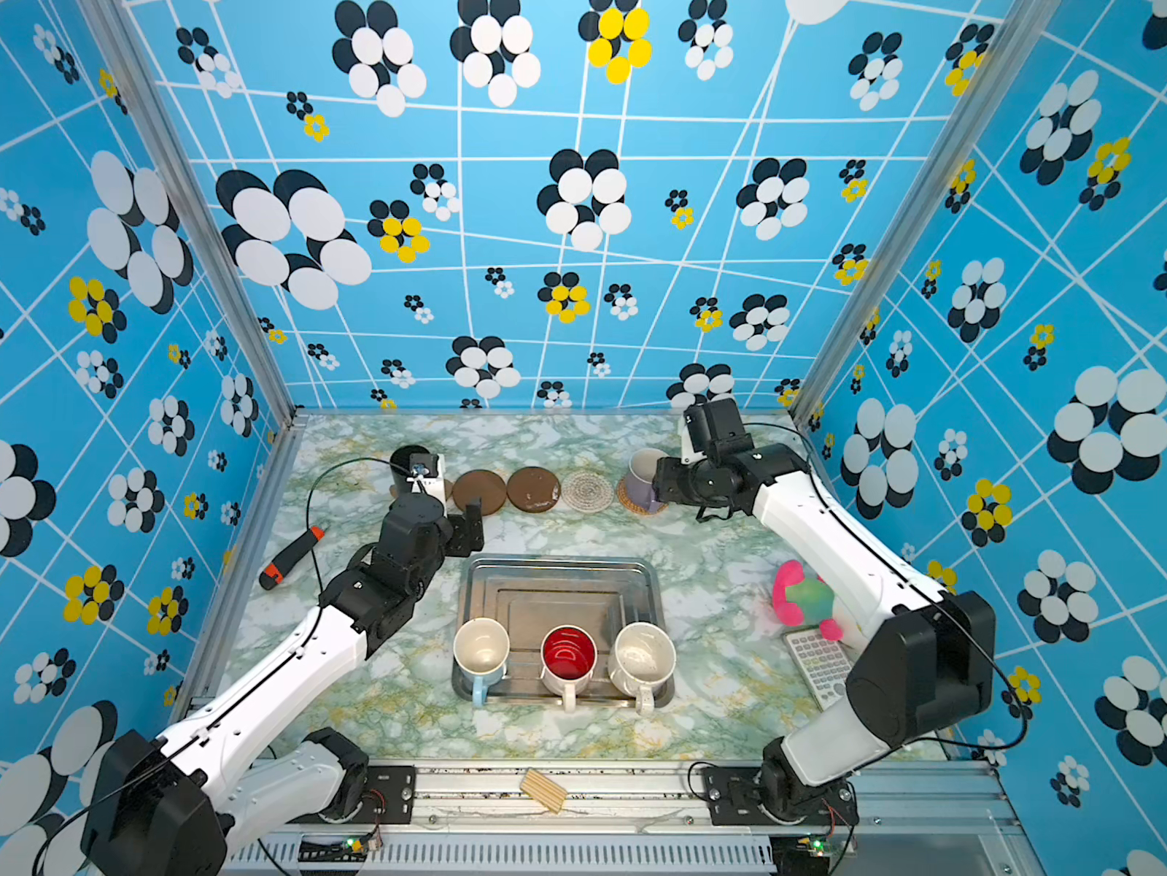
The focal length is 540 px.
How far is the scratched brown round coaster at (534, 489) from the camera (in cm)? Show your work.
Physical span ≈ 10.7 cm
Opposite edges: (507, 489), (560, 489)
Apparent span = 560 - 507 = 53 px
Depth = focal length · physical span / apparent span = 540 · 10.7 / 53 = 109.0 cm
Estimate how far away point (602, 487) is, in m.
1.09
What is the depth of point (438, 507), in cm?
60.8
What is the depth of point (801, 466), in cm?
59.1
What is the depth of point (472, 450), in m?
1.16
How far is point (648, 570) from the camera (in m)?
0.97
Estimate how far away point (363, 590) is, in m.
0.57
